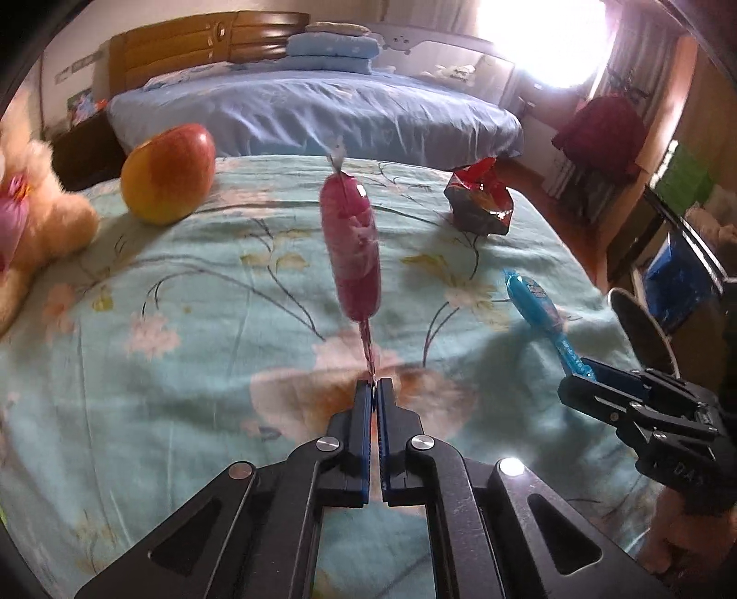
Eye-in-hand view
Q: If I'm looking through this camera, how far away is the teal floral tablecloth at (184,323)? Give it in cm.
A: 14.0 cm
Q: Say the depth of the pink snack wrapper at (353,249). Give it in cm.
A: 9.3 cm
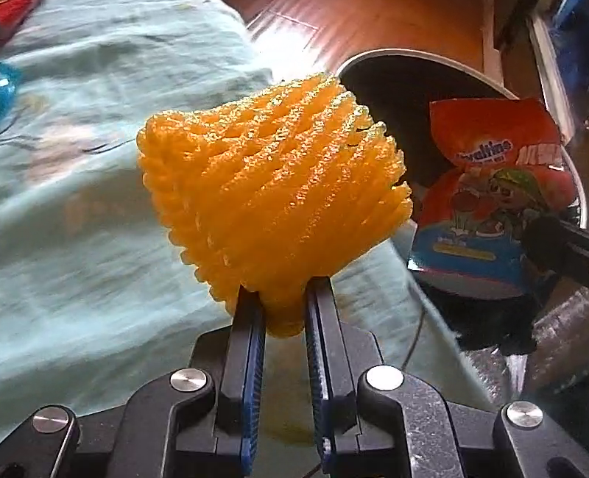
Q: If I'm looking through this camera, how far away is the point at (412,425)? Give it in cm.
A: 7.0 cm
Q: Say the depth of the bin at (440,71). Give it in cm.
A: 33.7 cm
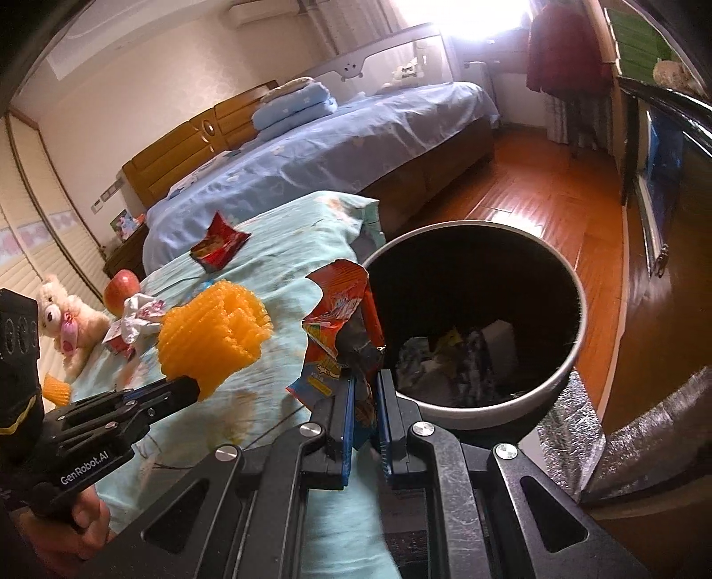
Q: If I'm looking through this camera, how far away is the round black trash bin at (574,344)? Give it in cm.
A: 13.9 cm
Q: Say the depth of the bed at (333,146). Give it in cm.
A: 68.6 cm
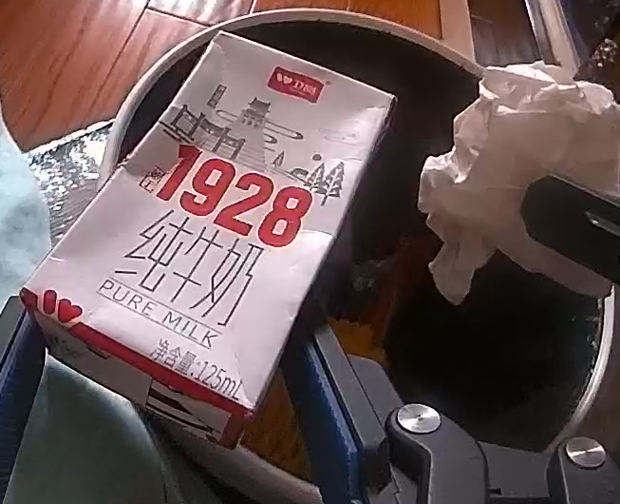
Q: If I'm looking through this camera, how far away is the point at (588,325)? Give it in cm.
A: 21.4 cm
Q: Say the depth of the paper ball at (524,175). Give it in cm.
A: 15.5 cm
